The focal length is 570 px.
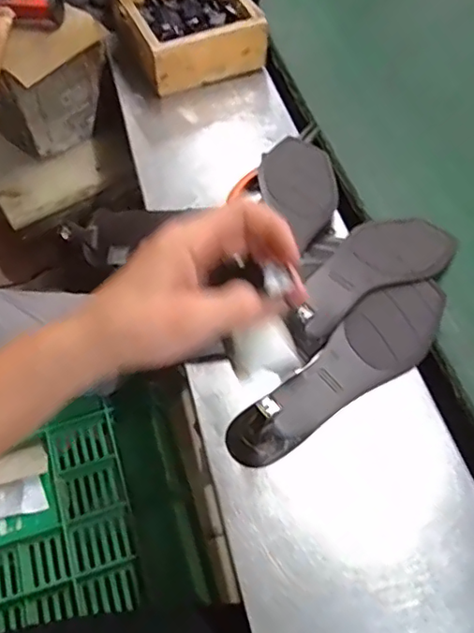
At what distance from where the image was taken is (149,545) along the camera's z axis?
72.2cm

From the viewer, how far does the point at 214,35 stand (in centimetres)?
70.6

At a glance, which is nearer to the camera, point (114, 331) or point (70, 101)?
point (114, 331)

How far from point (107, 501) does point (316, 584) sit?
338mm

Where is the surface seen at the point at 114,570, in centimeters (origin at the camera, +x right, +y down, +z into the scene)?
(-13.6, 28.3, 62.0)

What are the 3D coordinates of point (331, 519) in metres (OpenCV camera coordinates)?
(0.071, 0.154, 0.431)

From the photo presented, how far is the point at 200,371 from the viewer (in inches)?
19.94

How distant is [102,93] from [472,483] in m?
0.71

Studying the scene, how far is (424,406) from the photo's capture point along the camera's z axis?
1.615 feet

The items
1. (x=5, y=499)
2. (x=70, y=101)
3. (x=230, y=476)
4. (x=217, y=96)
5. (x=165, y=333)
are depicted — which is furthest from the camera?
(x=70, y=101)

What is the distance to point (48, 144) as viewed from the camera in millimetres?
813

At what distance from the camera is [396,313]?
0.53 m

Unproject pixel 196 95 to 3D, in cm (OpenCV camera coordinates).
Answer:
(-5.2, -28.0, 74.1)

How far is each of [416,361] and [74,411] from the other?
422mm

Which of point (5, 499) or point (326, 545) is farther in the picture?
point (5, 499)

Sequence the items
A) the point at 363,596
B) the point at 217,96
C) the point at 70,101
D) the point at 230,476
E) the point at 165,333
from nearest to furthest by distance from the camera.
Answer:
1. the point at 165,333
2. the point at 363,596
3. the point at 230,476
4. the point at 217,96
5. the point at 70,101

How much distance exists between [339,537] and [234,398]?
13.9 centimetres

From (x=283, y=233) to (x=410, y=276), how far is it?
27.6 cm

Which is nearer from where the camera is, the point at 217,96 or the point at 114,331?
the point at 114,331

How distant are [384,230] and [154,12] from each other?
0.47 meters

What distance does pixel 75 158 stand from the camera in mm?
828

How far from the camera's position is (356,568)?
1.331 ft

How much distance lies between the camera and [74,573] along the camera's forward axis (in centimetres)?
61.4
